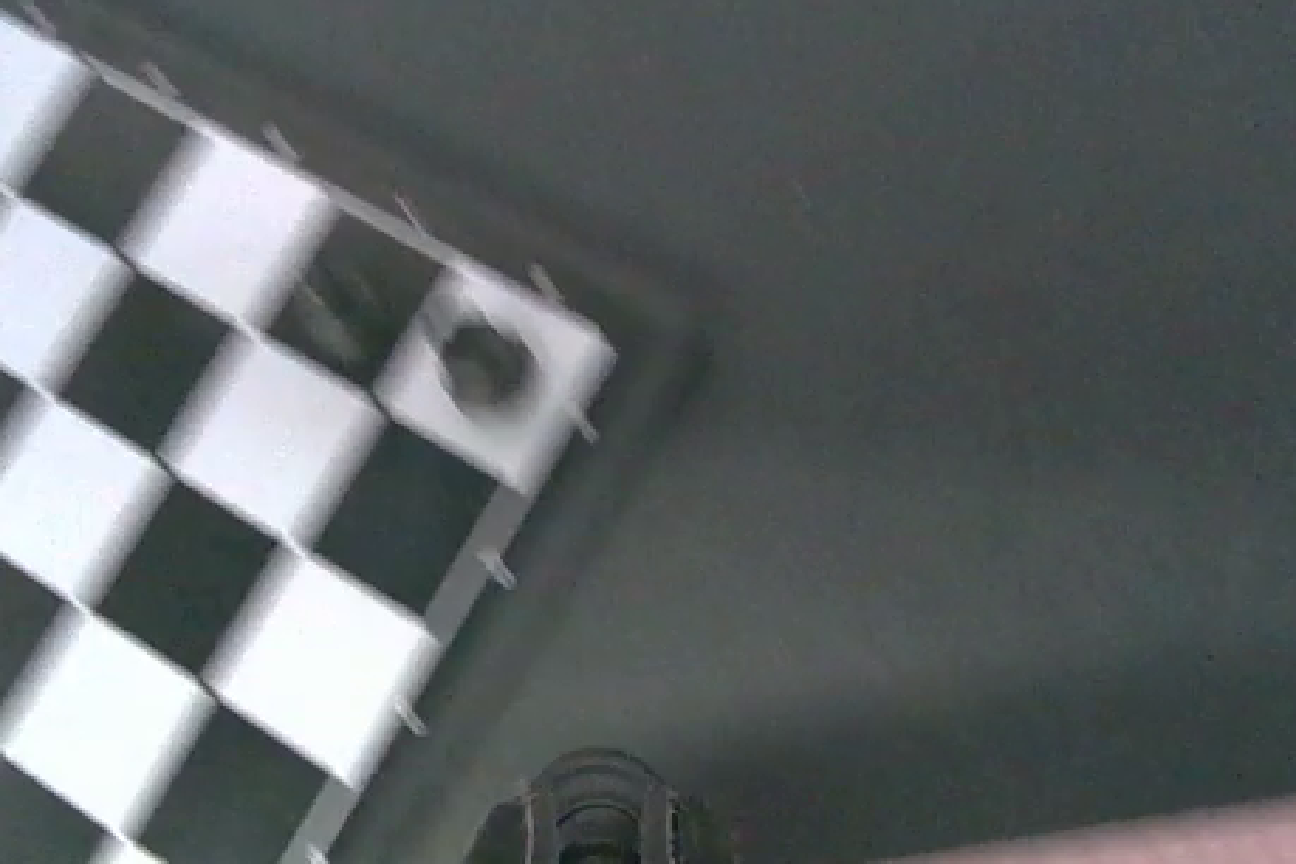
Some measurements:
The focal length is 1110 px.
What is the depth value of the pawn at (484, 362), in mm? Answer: 208 mm.
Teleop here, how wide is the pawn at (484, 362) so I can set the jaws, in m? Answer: 0.018 m.
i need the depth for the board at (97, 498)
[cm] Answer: 21.8 cm.
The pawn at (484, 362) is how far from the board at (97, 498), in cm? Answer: 8.2 cm.
